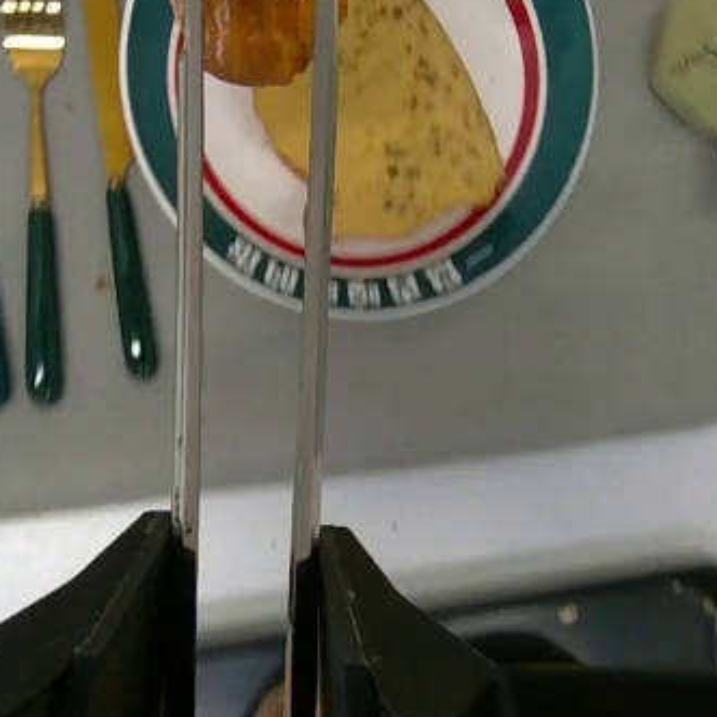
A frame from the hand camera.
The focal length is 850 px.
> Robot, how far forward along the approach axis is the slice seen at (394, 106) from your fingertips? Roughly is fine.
~9in
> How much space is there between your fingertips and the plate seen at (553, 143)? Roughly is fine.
~11in
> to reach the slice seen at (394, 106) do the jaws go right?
Yes
